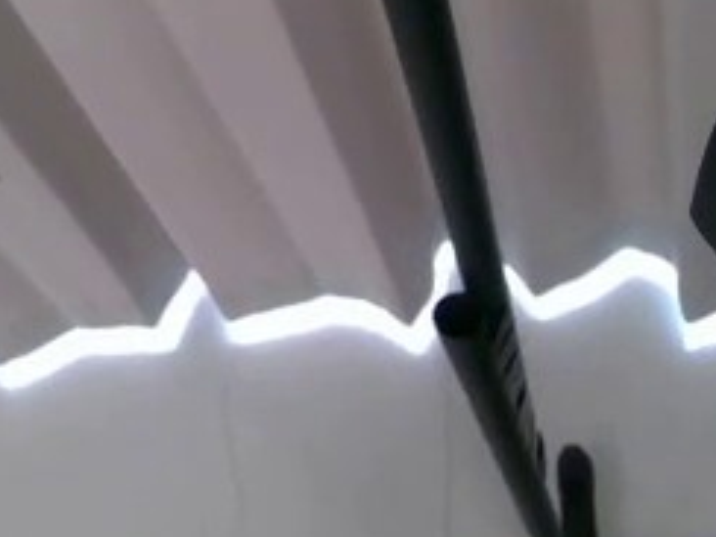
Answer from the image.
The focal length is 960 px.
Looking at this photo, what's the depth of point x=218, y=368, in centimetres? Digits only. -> 129.9
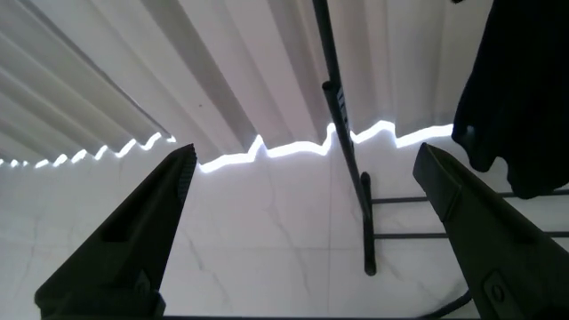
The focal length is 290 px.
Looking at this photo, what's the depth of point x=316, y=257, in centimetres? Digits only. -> 111.8
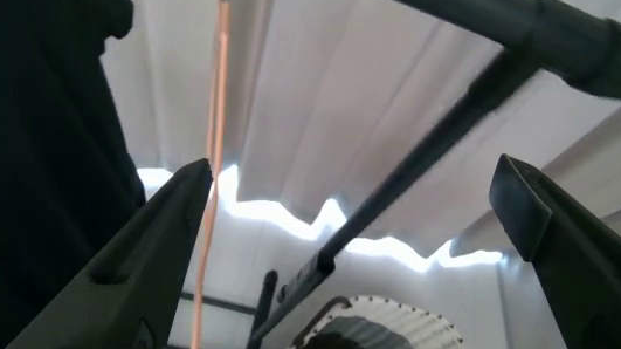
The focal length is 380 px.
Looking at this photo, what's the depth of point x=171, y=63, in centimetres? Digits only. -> 86.2
